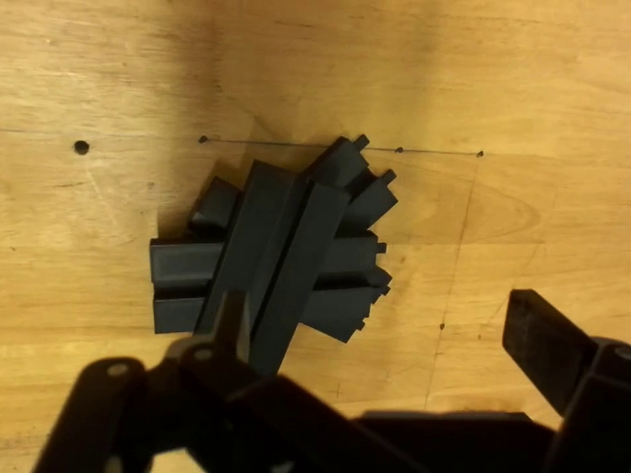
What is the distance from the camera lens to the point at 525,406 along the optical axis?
0.497m

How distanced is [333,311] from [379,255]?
0.063 meters

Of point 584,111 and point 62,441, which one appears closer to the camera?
point 62,441

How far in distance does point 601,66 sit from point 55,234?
16.28 inches

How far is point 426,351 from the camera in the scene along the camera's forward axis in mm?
437

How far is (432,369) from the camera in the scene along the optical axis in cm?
44.7

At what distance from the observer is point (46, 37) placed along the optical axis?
0.899ft

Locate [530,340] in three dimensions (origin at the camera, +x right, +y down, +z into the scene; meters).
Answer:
(0.064, 0.031, 0.148)

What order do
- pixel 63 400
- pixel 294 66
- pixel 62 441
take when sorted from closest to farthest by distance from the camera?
pixel 62 441 < pixel 294 66 < pixel 63 400

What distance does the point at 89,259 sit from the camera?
328 mm

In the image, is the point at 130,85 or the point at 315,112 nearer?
the point at 130,85

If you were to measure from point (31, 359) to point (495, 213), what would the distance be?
0.376 metres

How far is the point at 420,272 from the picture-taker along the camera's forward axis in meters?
0.403

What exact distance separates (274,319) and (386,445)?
0.258 metres

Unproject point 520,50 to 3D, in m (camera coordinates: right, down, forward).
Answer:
(0.145, -0.133, 0.354)

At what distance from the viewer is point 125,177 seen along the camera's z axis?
0.314 m

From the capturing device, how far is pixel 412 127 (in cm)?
35.4

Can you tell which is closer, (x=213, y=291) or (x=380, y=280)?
(x=213, y=291)

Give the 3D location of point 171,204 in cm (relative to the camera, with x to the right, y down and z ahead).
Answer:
(-10.0, -2.2, 32.9)

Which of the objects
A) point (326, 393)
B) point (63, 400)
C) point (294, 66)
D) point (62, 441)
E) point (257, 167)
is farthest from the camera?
point (326, 393)

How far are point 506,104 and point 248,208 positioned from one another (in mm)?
211

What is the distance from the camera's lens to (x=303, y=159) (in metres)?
0.342

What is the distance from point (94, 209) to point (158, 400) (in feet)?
0.804
